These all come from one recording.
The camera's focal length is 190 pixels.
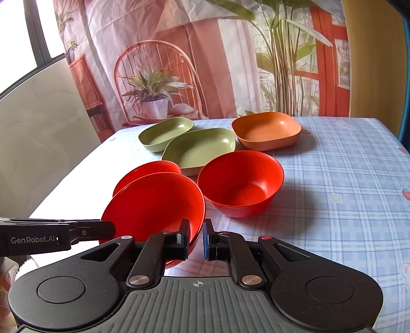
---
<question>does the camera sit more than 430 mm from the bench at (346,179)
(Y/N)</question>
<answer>N</answer>
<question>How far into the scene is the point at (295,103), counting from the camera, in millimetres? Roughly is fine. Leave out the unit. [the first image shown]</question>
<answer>518</answer>
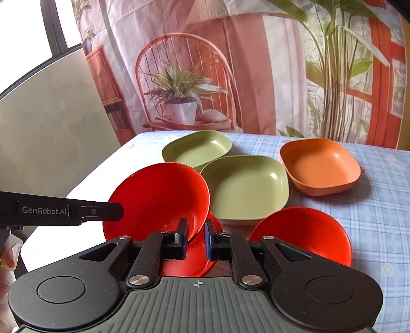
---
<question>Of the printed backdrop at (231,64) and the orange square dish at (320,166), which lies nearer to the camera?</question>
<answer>orange square dish</answer>
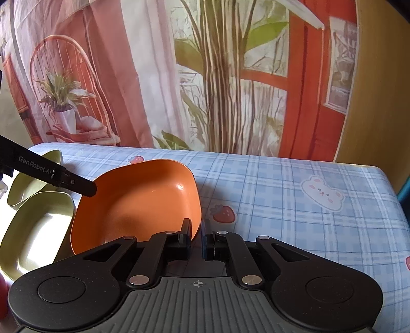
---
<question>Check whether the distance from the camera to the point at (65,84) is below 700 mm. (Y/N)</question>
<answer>Y</answer>
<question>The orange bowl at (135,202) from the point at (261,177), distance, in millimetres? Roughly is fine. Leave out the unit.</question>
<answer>166</answer>
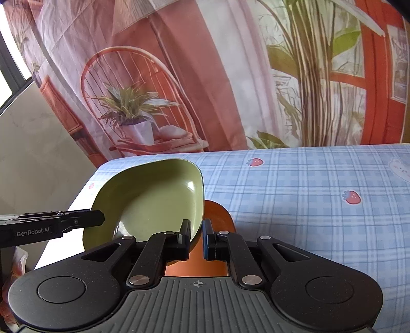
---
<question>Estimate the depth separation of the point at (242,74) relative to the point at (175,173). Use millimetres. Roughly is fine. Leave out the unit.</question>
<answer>119</answer>
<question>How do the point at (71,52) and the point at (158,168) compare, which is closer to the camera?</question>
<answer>point at (158,168)</answer>
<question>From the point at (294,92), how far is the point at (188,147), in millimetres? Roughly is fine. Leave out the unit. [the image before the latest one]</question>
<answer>255</answer>
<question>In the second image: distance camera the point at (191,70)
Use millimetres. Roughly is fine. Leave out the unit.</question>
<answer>543</answer>
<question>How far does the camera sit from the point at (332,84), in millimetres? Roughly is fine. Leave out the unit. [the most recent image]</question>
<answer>257</answer>
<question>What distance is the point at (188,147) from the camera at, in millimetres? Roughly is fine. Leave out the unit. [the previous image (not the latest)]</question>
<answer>427</answer>
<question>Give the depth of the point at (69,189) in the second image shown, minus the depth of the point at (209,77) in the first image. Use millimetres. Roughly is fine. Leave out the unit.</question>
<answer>460</answer>
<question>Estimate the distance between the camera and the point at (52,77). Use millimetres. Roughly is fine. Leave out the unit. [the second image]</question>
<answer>757</answer>
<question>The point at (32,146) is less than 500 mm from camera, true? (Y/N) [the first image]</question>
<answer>N</answer>
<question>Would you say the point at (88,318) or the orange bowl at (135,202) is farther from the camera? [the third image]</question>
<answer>orange bowl at (135,202)</answer>
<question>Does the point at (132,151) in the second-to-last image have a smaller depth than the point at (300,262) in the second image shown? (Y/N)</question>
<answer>N</answer>
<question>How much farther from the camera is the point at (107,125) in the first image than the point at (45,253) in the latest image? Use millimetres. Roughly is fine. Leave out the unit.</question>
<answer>571</answer>
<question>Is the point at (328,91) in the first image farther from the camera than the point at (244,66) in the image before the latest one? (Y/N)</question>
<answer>Y</answer>
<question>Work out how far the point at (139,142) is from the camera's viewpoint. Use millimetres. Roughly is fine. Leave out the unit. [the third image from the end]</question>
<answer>598</answer>
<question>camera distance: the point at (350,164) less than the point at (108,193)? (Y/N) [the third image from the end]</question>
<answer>Y</answer>
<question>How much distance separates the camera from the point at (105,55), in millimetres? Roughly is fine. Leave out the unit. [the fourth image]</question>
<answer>396</answer>
